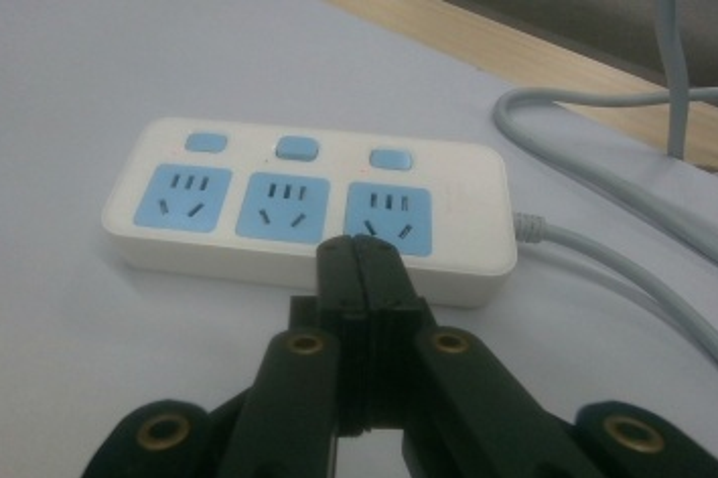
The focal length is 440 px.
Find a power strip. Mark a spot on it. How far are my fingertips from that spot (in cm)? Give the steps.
Where the fingertips would meet: at (348, 276), depth ~ 11.2 cm
Power strip: at (234, 193), depth ~ 18.4 cm
Ahead = object depth - fingertip depth = 18.4 - 11.2 = 7.2 cm
Right of the fingertips ~ -4.2 cm
Down from the fingertips ~ -3.0 cm
Straight-line distance = sqrt(ahead**2 + right**2 + down**2) = sqrt(7.2**2 + (-4.2)**2 + (-3.0)**2) = 8.9 cm
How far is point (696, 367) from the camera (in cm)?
17.4
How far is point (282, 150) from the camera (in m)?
0.20
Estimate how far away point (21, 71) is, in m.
0.28
